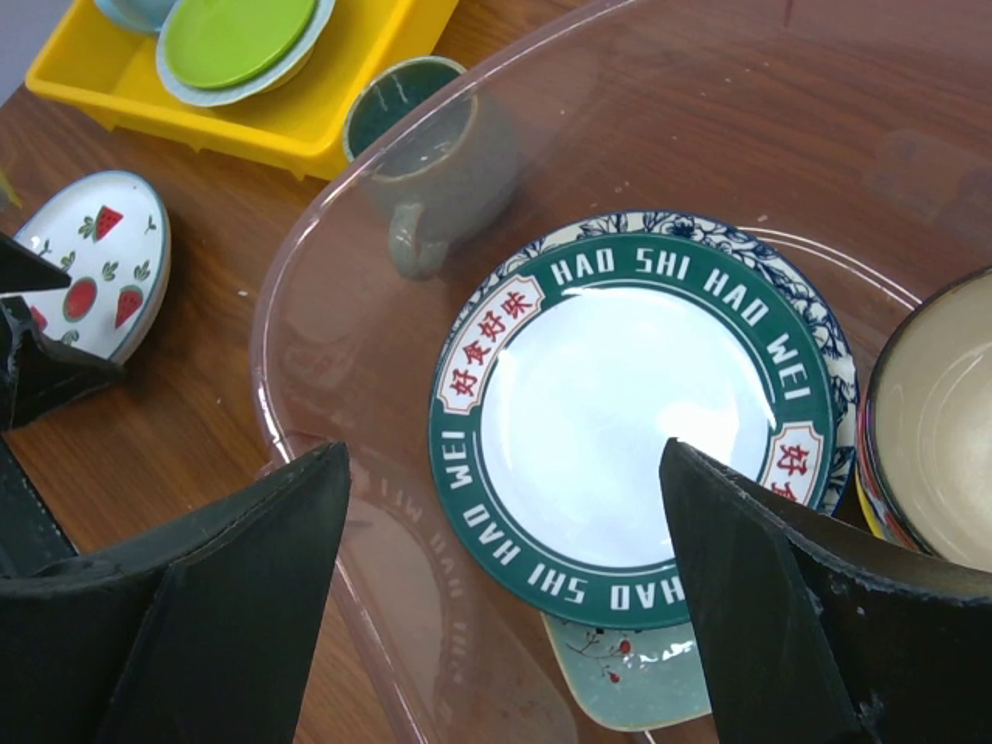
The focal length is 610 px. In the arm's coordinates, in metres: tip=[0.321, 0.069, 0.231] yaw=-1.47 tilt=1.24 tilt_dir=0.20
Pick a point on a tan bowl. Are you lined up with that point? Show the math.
Tan bowl: at (927, 406)
Where the gripper would land if lowered straight down: (601, 529)
Error right in the image: about 0.133 m
Error up in the image: about 0.034 m
Image right, in the arm's axes = (cos(yaw), sin(yaw)) = (cos(-1.47), sin(-1.47)) = (0.101, -0.995)
Image up, in the arm's axes = (-sin(yaw), cos(yaw)) = (0.995, 0.101)
Move = error right * image right + error up * image up = 0.133 * (0.101, -0.995) + 0.034 * (0.995, 0.101) = (0.047, -0.129) m
Goal = tip + move = (0.321, 0.069) + (0.047, -0.129) = (0.368, -0.060) m
Distance to move = sqrt(0.047^2 + (-0.129)^2) = 0.137 m
Lined up (within 0.02 m)? 0.137 >= 0.02, so no
